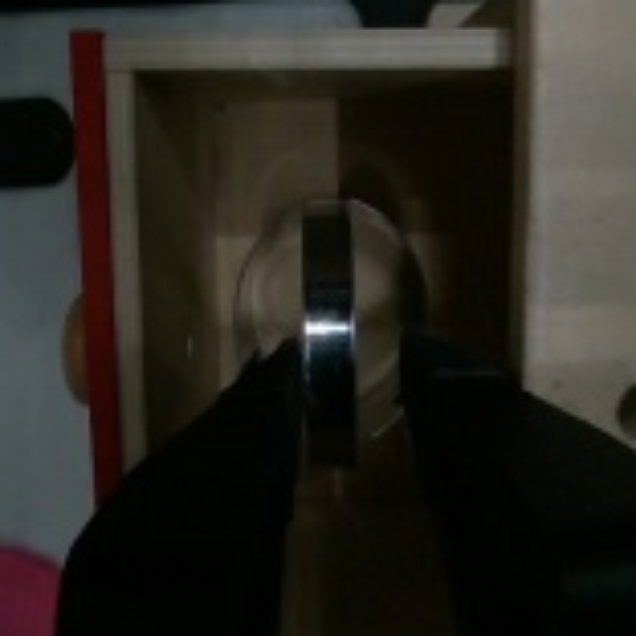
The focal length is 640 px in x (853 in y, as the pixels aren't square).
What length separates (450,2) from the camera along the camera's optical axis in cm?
21.0

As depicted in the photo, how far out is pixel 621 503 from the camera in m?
0.08

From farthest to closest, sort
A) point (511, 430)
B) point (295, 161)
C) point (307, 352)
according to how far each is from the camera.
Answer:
point (295, 161) > point (307, 352) > point (511, 430)

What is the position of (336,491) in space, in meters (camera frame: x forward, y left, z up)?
(0.212, -0.006, -0.043)

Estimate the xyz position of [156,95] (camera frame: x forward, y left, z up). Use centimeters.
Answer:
(13.8, 3.5, 3.6)

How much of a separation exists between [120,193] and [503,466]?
0.08 m

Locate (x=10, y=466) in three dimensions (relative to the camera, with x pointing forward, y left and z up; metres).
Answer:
(0.225, 0.109, -0.039)

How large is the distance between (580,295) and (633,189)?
0.02 meters

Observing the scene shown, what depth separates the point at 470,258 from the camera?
0.21 m

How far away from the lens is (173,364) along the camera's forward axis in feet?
0.50

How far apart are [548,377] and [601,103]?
3.9 cm

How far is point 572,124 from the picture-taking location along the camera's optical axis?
0.382 ft

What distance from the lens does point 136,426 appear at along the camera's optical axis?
0.427 ft

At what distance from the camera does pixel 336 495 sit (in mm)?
211

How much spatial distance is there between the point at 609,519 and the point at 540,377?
0.05 m

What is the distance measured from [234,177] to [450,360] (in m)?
0.11

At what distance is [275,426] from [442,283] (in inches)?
4.79

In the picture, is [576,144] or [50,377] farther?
[50,377]

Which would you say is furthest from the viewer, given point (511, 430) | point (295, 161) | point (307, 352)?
point (295, 161)

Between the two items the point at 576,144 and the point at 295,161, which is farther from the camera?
the point at 295,161

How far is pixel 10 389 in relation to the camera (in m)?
0.22

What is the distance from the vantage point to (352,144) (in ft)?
0.68

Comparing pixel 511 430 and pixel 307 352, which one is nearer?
pixel 511 430
